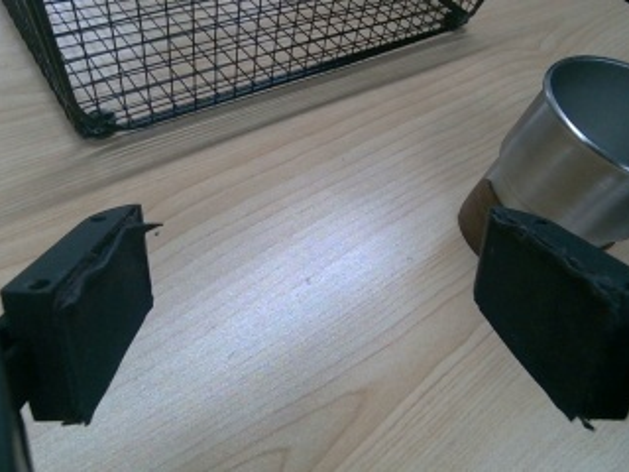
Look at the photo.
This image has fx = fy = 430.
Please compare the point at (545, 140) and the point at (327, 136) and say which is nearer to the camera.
the point at (545, 140)
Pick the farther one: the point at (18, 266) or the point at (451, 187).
the point at (451, 187)
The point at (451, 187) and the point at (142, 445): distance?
0.206 m
